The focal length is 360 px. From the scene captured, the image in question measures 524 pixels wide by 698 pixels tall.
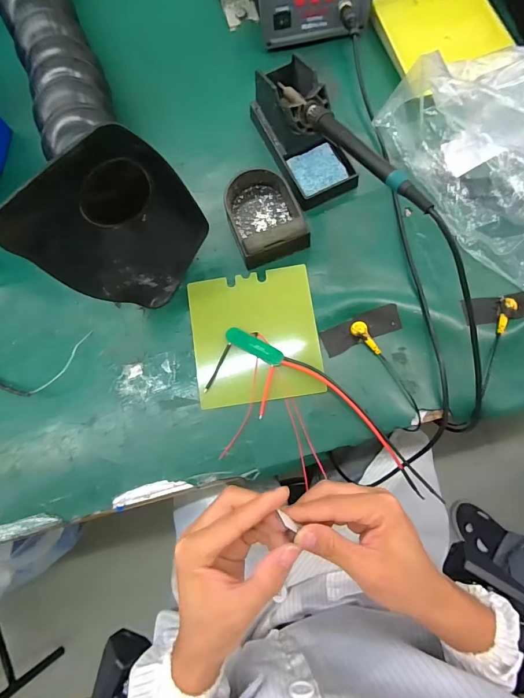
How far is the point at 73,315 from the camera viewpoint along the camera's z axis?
0.42 metres

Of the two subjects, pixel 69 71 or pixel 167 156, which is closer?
pixel 69 71

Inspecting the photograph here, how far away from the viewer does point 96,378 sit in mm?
395

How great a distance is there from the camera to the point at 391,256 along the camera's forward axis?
0.41m

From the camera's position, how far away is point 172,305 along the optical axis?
0.41 metres

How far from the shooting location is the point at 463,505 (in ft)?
3.47

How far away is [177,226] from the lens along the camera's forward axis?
0.37m

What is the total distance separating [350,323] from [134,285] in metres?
0.24

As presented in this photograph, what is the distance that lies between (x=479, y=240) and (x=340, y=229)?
14.5 centimetres

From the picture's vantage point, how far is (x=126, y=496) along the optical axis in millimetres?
374

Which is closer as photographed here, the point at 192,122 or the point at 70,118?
the point at 70,118

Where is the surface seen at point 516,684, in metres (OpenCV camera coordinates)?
(0.180, 0.238, 0.258)

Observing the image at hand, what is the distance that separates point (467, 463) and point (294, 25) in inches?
47.67

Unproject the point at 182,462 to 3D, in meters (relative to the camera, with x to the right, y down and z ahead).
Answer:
(-0.082, 0.117, 0.376)

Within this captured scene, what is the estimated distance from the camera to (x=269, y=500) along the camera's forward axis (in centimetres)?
26.5

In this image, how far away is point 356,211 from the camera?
42.9cm

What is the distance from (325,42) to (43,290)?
477mm

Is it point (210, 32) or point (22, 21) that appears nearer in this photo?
point (22, 21)

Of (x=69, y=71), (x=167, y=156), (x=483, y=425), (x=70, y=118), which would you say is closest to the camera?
(x=70, y=118)

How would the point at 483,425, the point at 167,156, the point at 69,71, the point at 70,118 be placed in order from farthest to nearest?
the point at 483,425
the point at 167,156
the point at 69,71
the point at 70,118

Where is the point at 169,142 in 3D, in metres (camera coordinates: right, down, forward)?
(-0.114, -0.256, 0.451)

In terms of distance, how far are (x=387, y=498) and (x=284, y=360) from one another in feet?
0.53

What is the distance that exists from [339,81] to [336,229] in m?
0.21
